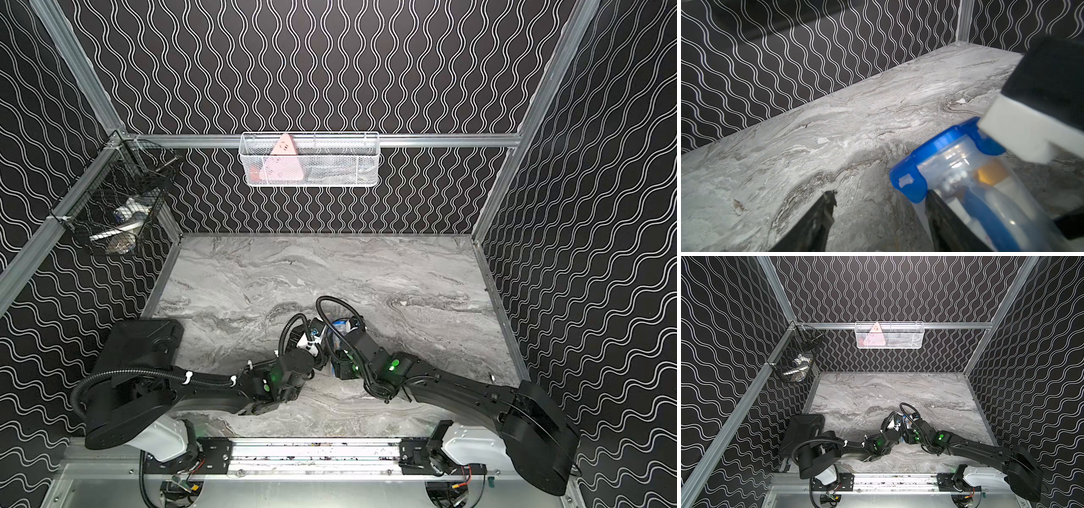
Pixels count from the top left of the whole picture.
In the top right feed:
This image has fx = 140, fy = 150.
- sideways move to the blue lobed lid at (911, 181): Right: 0.022 meters.
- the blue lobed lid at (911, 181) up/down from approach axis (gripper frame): Up: 0.009 meters.
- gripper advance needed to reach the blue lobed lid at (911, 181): 0.006 meters.
